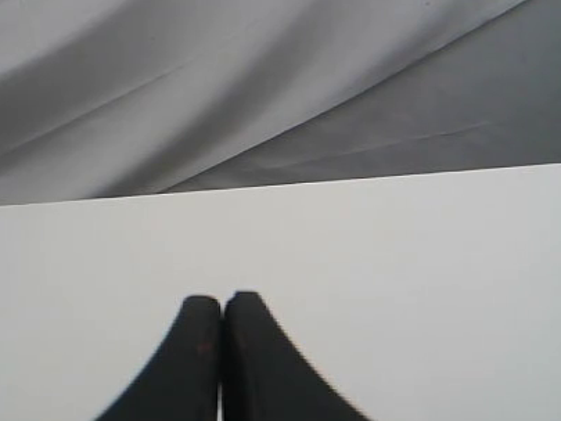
Prompt: Camera-to-spot at pixel 304,195 range in cm? No need to be exact.
Response: around 61 centimeters

Prompt: Distance, the spot at pixel 173,162 to the spot at pixel 477,75 in cm? No need to be exact.
Response: around 54 centimeters

Prompt: How far is the spot at pixel 477,75 from where the picture was taken in cm? No need to be exact.
Response: around 116 centimeters

Prompt: What distance separates the spot at pixel 384,225 from the camera in cm? No need to be exact.
Response: around 55 centimeters

Prompt: Depth to the spot at pixel 146,64, please. (in cm) No need to be exact.
Response: around 112 centimeters

Prompt: Compute the depth of the spot at pixel 317,151 in camera coordinates. (in cm) No need to be exact.
Response: around 123 centimeters

Prompt: Where along the depth axis is the spot at pixel 493,99, counting from the camera in cm? No need to be exact.
Response: around 118 centimeters

